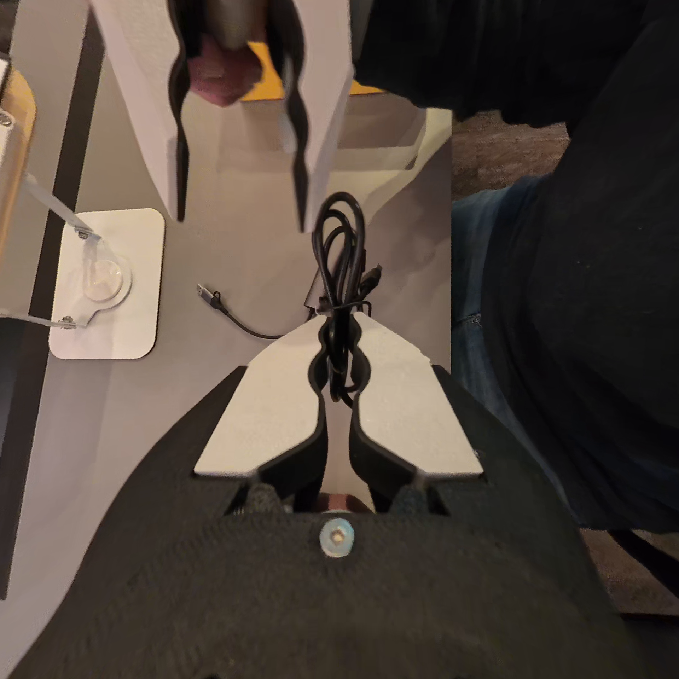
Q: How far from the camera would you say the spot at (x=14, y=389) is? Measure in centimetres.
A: 42.0 cm
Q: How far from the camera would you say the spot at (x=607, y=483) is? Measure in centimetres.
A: 29.4 cm
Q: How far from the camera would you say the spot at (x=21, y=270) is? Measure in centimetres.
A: 44.5 cm
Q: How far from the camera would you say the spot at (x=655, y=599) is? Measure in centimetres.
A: 88.6 cm
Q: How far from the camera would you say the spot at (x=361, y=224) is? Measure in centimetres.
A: 13.6 cm
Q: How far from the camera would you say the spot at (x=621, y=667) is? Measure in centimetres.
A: 3.9 cm
